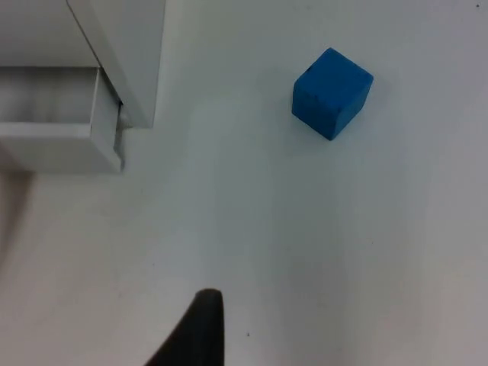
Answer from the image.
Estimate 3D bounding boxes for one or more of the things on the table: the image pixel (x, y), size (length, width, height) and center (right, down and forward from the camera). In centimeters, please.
- blue cube: [333, 91], [5.3, 5.3, 5.2], [8.0, -7.6, 43.1] cm

